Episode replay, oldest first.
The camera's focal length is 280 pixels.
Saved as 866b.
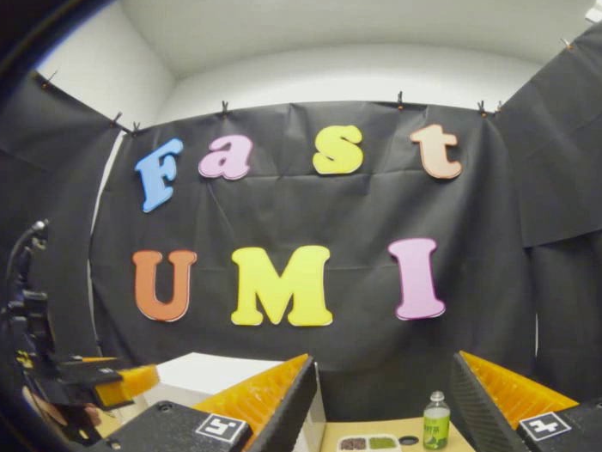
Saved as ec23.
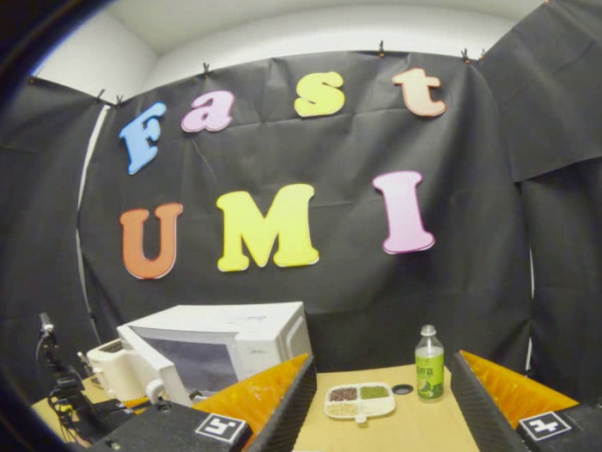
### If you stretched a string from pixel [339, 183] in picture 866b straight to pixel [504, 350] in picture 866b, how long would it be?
88.1 centimeters.

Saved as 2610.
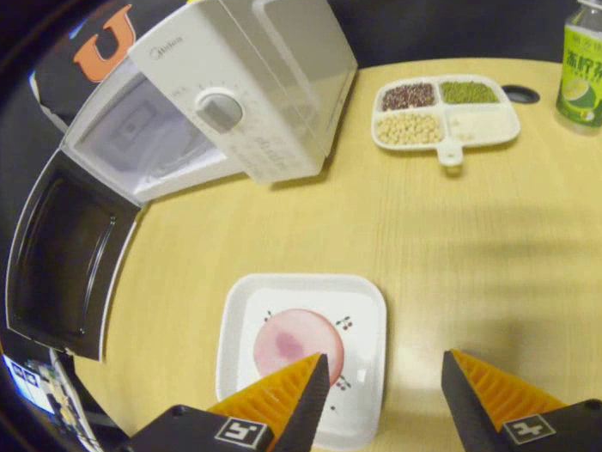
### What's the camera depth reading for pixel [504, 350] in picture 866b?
62.7 centimeters.

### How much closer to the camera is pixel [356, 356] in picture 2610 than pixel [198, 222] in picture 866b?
84.7 centimeters.

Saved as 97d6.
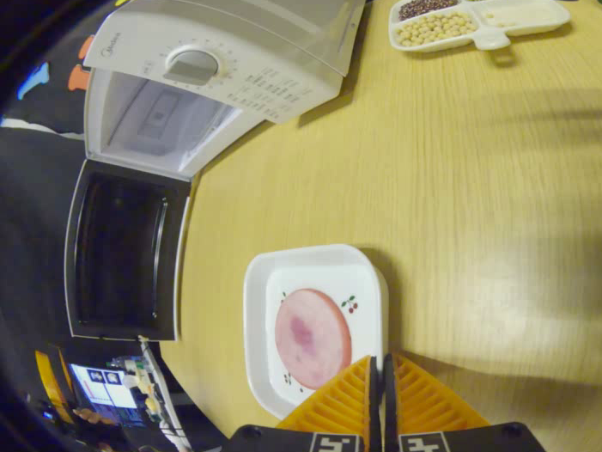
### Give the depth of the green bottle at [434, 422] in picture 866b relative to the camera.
39.5 centimeters.

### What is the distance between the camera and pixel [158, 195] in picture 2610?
43.2 centimeters.

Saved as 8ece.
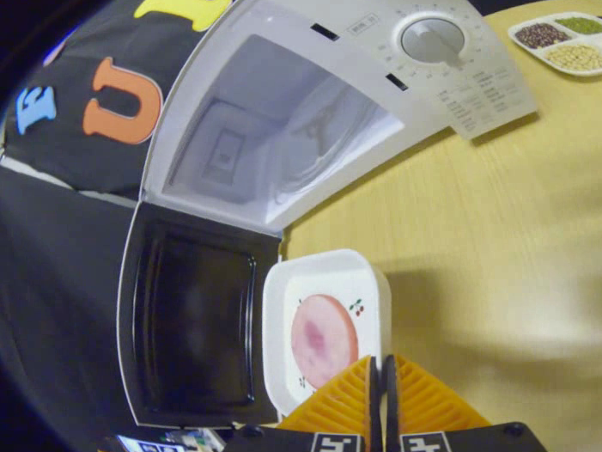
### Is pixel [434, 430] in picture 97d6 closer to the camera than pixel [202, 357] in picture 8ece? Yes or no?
Yes.

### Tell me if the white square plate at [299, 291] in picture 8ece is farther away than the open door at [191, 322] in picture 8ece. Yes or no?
No.

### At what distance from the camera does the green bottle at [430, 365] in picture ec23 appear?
43.4 centimeters.

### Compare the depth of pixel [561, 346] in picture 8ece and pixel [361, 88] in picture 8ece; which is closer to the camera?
Pixel [561, 346] in picture 8ece.

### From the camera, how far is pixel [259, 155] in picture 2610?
25.4 centimeters.

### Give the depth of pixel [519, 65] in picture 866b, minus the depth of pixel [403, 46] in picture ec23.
33.9 centimeters.

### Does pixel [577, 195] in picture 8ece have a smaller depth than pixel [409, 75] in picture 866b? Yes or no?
Yes.

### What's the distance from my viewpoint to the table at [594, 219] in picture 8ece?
10.4 centimeters.

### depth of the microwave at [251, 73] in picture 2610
17.2 centimeters.

